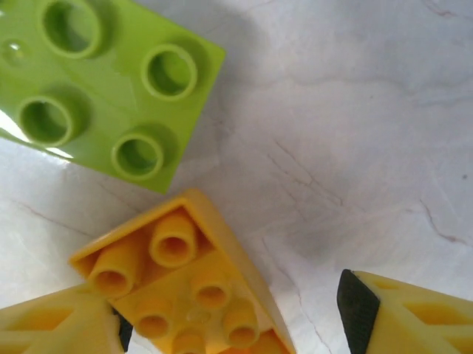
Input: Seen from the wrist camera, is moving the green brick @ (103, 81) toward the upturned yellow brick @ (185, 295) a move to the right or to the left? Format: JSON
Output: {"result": "right"}
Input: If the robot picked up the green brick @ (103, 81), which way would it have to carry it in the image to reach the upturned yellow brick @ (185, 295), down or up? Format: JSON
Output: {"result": "down"}
